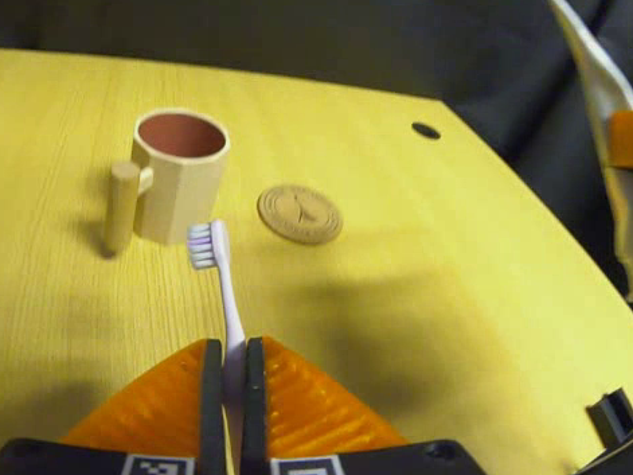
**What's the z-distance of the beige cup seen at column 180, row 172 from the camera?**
11.0in

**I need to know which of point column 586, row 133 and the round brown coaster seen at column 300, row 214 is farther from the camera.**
point column 586, row 133

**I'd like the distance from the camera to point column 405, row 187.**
20.8in

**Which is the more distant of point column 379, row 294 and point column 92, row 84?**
point column 92, row 84

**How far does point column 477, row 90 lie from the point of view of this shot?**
31.3in

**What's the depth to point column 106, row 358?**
9.7in

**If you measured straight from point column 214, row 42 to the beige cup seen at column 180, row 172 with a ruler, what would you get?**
15.2in

